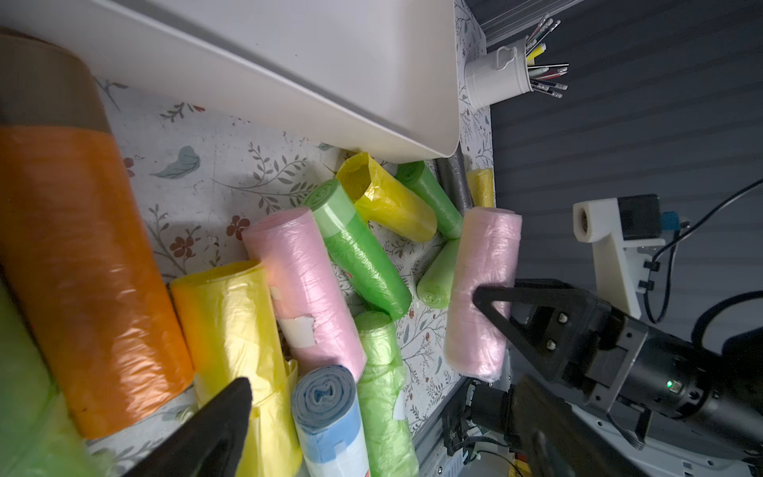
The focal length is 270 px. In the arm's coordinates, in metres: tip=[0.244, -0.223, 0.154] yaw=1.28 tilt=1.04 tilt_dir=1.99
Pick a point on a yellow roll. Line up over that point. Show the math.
Yellow roll: at (223, 305)
Going straight down, the gripper lands at: (255, 348)
Error right in the picture ≈ -0.018 m
Error up in the picture ≈ 0.024 m
Picture right, in the arm's axes = (cos(yaw), sin(yaw)) = (cos(1.28), sin(1.28)) = (0.287, 0.958)
Picture up, in the arm's axes = (-sin(yaw), cos(yaw)) = (-0.958, 0.287)
Move = error right × picture right + error up × picture up = -0.018 × (0.287, 0.958) + 0.024 × (-0.958, 0.287) = (-0.028, -0.010) m
Target = tip + move = (0.244, -0.223) + (-0.028, -0.010) = (0.216, -0.233) m
Distance to move = √((-0.028)² + (-0.010)²) = 0.030 m
Lined up before moving (within 0.02 m)? 0.030 ≥ 0.02, so no
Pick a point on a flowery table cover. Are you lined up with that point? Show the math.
Flowery table cover: at (215, 169)
Going straight down, the gripper lands at: (255, 348)
Error right in the picture ≈ -0.011 m
Error up in the picture ≈ 0.104 m
Picture right, in the arm's axes = (cos(yaw), sin(yaw)) = (cos(1.28), sin(1.28)) = (0.287, 0.958)
Picture up, in the arm's axes = (-sin(yaw), cos(yaw)) = (-0.958, 0.287)
Move = error right × picture right + error up × picture up = -0.011 × (0.287, 0.958) + 0.104 × (-0.958, 0.287) = (-0.103, 0.019) m
Target = tip + move = (0.244, -0.223) + (-0.103, 0.019) = (0.141, -0.204) m
Distance to move = √((-0.103)² + 0.019²) = 0.105 m
Lined up (within 0.02 m)? 0.105 ≥ 0.02, so no
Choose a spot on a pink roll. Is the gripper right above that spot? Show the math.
Pink roll: at (488, 249)
Going straight down, the gripper lands at: (255, 348)
Error right in the picture ≈ 0.150 m
Error up in the picture ≈ 0.056 m
Picture right, in the arm's axes = (cos(yaw), sin(yaw)) = (cos(1.28), sin(1.28)) = (0.287, 0.958)
Picture up, in the arm's axes = (-sin(yaw), cos(yaw)) = (-0.958, 0.287)
Move = error right × picture right + error up × picture up = 0.150 × (0.287, 0.958) + 0.056 × (-0.958, 0.287) = (-0.011, 0.160) m
Target = tip + move = (0.244, -0.223) + (-0.011, 0.160) = (0.233, -0.063) m
Distance to move = √((-0.011)² + 0.160²) = 0.160 m
Lined up (within 0.02 m)? 0.160 ≥ 0.02, so no
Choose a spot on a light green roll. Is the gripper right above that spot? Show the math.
Light green roll: at (393, 461)
Going straight down, the gripper lands at: (255, 348)
Error right in the picture ≈ 0.135 m
Error up in the picture ≈ -0.118 m
Picture right, in the arm's axes = (cos(yaw), sin(yaw)) = (cos(1.28), sin(1.28)) = (0.287, 0.958)
Picture up, in the arm's axes = (-sin(yaw), cos(yaw)) = (-0.958, 0.287)
Move = error right × picture right + error up × picture up = 0.135 × (0.287, 0.958) + (-0.118) × (-0.958, 0.287) = (0.152, 0.095) m
Target = tip + move = (0.244, -0.223) + (0.152, 0.095) = (0.396, -0.128) m
Distance to move = √(0.152² + 0.095²) = 0.179 m
Lined up (within 0.02 m)? 0.179 ≥ 0.02, so no
